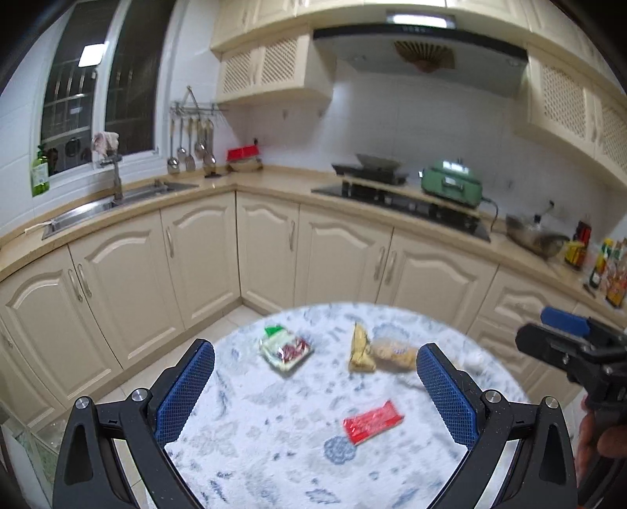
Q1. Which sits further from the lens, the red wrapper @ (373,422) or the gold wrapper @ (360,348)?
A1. For the gold wrapper @ (360,348) versus the red wrapper @ (373,422), the deeper object is the gold wrapper.

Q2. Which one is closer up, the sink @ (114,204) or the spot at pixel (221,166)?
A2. When the sink @ (114,204) and the spot at pixel (221,166) are compared by distance to the camera, the closer is the sink @ (114,204).

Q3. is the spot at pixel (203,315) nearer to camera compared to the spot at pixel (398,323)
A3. no

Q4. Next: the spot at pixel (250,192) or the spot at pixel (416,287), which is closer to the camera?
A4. Of the spot at pixel (250,192) and the spot at pixel (416,287), the one in front from the camera's view is the spot at pixel (416,287).

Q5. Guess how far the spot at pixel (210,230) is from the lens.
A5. Measured from the camera, the spot at pixel (210,230) is 120.6 centimetres away.

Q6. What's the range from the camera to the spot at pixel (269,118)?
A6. In camera coordinates, the spot at pixel (269,118) has a depth of 161.0 centimetres.

